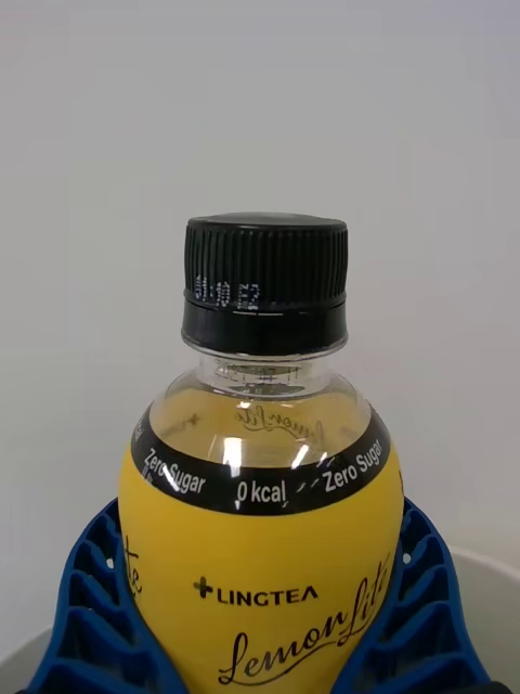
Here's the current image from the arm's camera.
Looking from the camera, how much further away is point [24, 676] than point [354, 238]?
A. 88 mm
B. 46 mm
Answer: A
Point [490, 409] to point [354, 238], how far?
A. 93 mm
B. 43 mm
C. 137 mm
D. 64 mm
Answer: C
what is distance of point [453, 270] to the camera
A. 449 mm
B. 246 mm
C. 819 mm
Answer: B
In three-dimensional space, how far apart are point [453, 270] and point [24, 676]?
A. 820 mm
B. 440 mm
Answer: B
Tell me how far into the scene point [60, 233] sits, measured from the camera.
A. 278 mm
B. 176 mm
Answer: A
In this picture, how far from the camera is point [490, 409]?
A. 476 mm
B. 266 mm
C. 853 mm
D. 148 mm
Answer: B
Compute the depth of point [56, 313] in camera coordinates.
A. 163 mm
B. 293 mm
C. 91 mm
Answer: B
